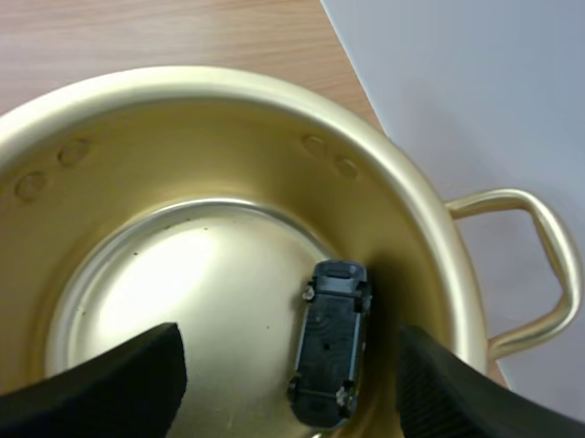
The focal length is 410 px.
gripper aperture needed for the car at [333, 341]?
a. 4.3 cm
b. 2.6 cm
b

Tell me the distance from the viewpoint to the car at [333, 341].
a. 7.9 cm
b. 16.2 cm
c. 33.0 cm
b

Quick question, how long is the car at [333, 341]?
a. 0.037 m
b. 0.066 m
b

